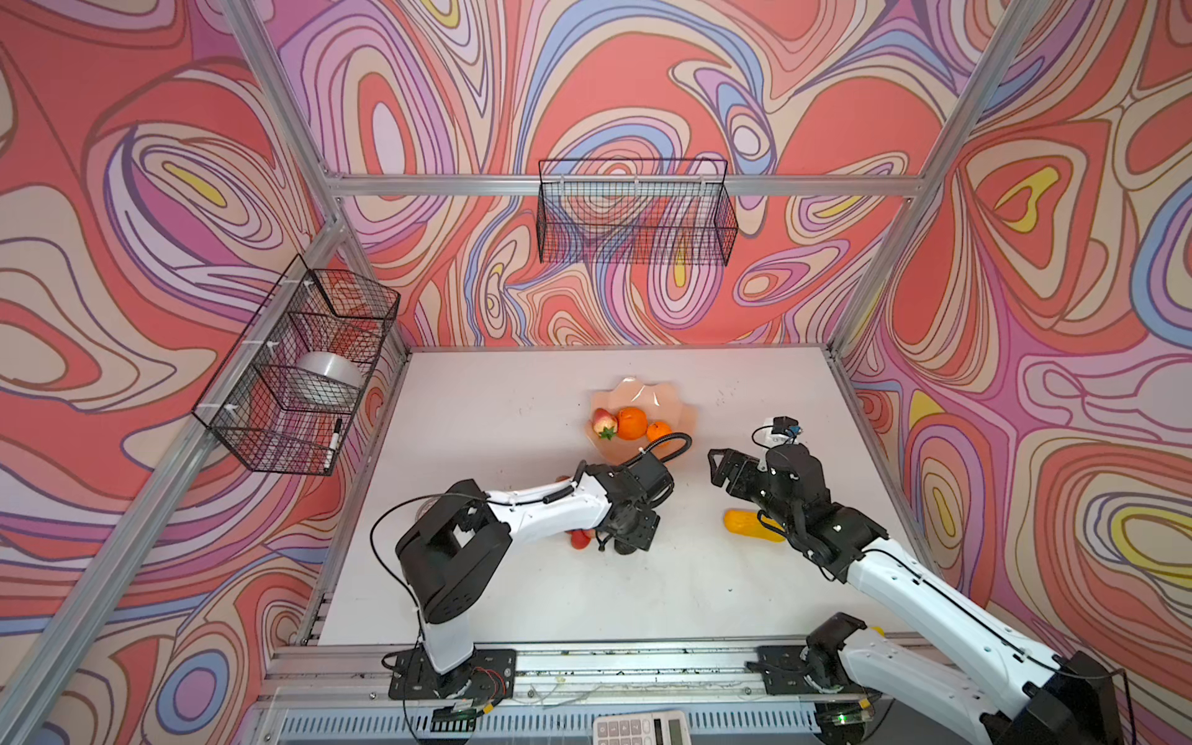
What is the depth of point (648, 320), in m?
1.224
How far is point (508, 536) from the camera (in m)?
0.467
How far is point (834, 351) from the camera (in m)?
1.274
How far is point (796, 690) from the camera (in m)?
0.732
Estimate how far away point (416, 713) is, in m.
0.715
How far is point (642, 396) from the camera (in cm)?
108.7
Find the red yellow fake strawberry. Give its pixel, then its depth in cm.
(603, 423), 99.0 cm
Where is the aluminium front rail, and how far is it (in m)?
(674, 673), 0.760 m
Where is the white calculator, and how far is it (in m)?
(636, 723), 0.687 m
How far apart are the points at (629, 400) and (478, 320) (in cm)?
46.2
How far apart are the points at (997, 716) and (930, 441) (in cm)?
59.1
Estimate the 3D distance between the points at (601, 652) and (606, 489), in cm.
35.2
